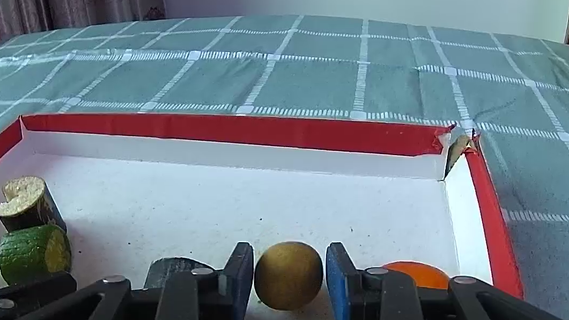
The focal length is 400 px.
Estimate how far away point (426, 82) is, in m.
0.360
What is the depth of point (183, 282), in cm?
8.8
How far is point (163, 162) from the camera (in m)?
0.260
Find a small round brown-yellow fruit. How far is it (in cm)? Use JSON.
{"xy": [289, 275], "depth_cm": 13.3}
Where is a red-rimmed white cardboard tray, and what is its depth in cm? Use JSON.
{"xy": [241, 124], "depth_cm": 24.4}
